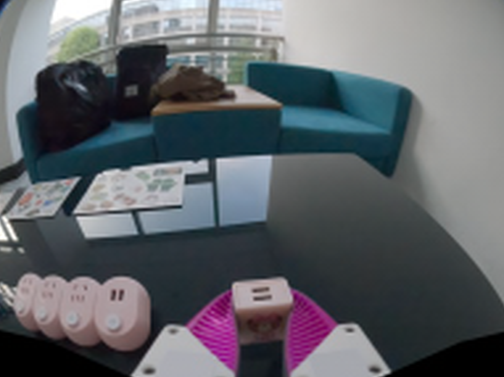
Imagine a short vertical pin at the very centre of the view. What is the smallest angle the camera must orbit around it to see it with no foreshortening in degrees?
31
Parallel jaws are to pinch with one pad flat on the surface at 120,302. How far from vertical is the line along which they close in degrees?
3
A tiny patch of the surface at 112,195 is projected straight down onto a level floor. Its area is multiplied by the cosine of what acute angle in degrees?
0
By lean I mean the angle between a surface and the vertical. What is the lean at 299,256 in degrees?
90
